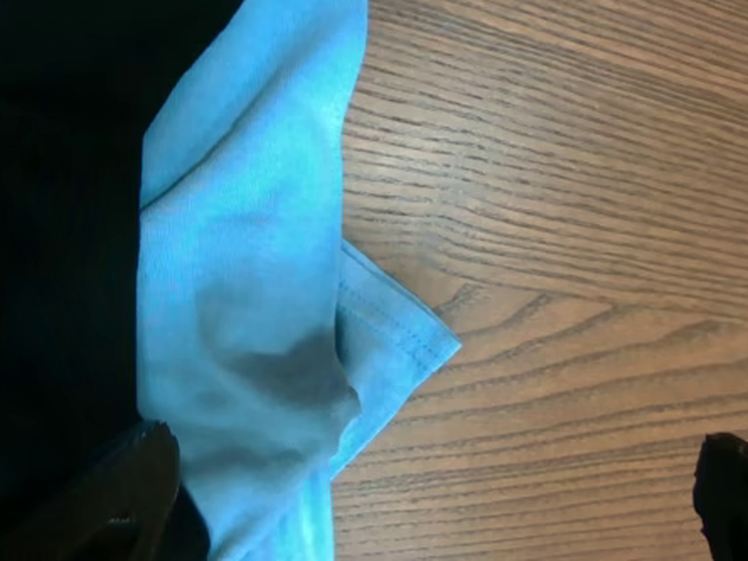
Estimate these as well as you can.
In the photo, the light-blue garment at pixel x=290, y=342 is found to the left of the gripper.
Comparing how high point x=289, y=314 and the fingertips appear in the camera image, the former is higher.
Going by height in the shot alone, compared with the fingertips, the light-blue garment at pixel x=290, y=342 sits higher.
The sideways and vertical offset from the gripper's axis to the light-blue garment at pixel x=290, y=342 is 4.6cm left and 2.6cm down.
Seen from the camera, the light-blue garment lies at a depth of 17.0cm.
